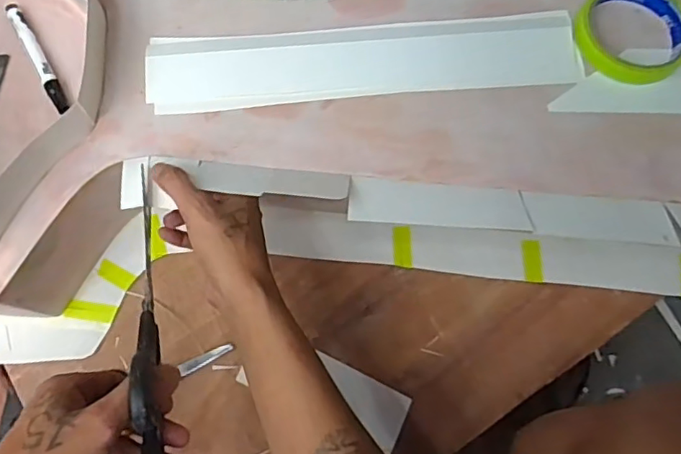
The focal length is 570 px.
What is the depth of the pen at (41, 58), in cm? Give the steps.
Edges: (10, 4), (65, 113)
Physical size across the line of sight ≈ 12.7 cm
Size in pixels = √((65 − 10)² + (113 − 4)²) = 122 px
Distance = focal length × physical size ÷ size in pixels = 570 × 12.7 ÷ 122 = 59.3 cm
